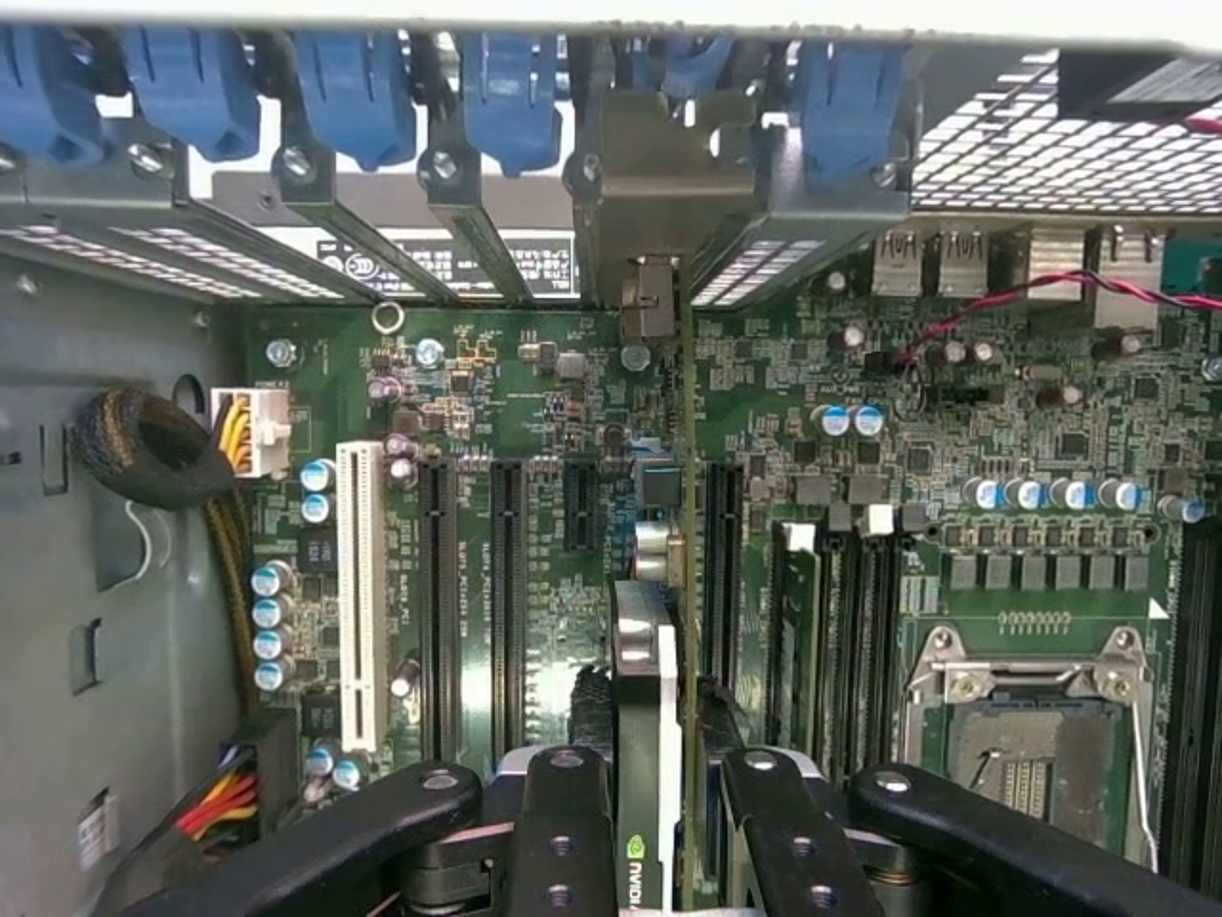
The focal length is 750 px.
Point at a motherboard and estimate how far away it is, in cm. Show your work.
Pixel: (940, 539)
Edge pixels: (253, 488), (1178, 585)
Size in pixels = sqrt((1178 - 253)**2 + (585 - 488)**2) = 930 px
Actual size ~ 27.4 cm
Distance from the camera = focal length * actual size / size in pixels = 750 * 27.4 / 930 = 22.1 cm
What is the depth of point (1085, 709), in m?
0.224
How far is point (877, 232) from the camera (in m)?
0.115
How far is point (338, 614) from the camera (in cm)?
21.7
